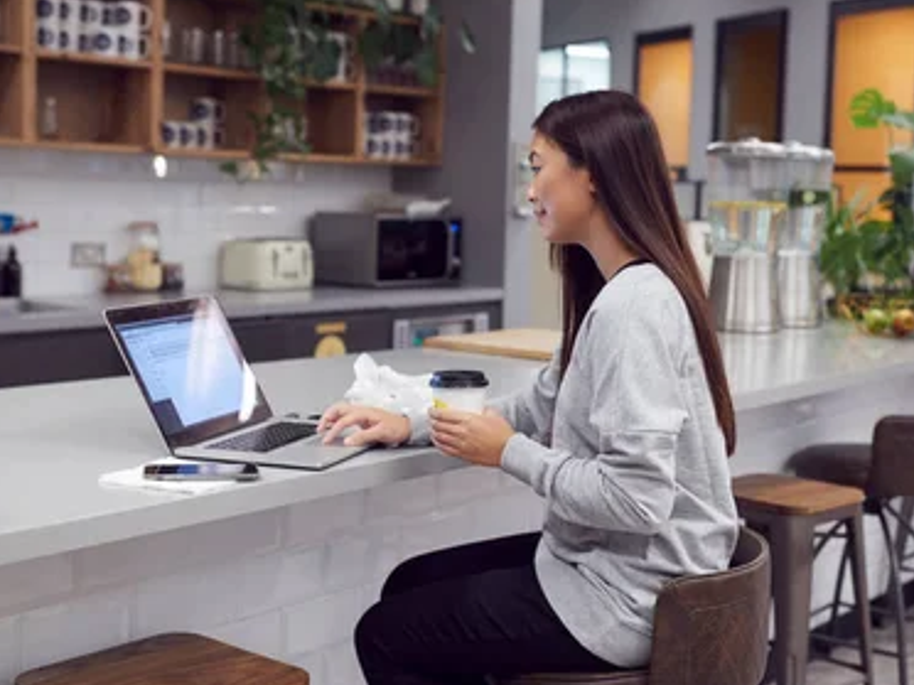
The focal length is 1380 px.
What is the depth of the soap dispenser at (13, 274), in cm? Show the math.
Edge pixels: (11, 244), (11, 298)
True span ≈ 18.8 cm
Span in the image = 298 − 244 = 54 px
Depth = focal length × true span ÷ span in the image = 1380 × 18.8 ÷ 54 = 480.4 cm
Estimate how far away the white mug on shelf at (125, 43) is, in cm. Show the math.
Edge pixels: (108, 52), (149, 51)
True span ≈ 14.5 cm
Span in the image = √((149 − 108)² + (52 − 51)²) = 41 px
Depth = focal length × true span ÷ span in the image = 1380 × 14.5 ÷ 41 = 488.0 cm
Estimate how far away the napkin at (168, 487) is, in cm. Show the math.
Edge pixels: (102, 474), (239, 485)
True span ≈ 18.8 cm
Span in the image = √((239 − 102)² + (485 − 474)²) = 137 px
Depth = focal length × true span ÷ span in the image = 1380 × 18.8 ÷ 137 = 189.4 cm
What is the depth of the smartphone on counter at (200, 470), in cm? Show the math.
Edge pixels: (141, 469), (259, 472)
True span ≈ 16.6 cm
Span in the image = √((259 − 141)² + (472 − 469)²) = 118 px
Depth = focal length × true span ÷ span in the image = 1380 × 16.6 ÷ 118 = 194.1 cm
